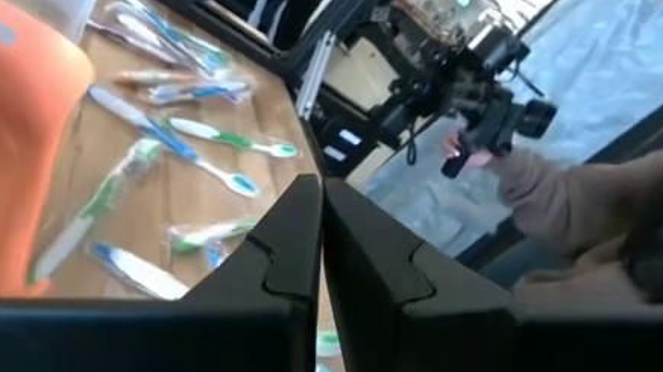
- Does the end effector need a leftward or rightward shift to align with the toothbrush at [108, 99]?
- Left, that's it.
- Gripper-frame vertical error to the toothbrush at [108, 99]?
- Go 7.6 centimeters down.
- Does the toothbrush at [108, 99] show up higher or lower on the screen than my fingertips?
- In the picture, the toothbrush at [108, 99] appears higher than the fingertips.
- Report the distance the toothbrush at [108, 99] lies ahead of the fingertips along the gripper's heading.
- Approx. 31.3 centimeters.
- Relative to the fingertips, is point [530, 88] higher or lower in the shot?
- In the shot, point [530, 88] appears higher than the fingertips.
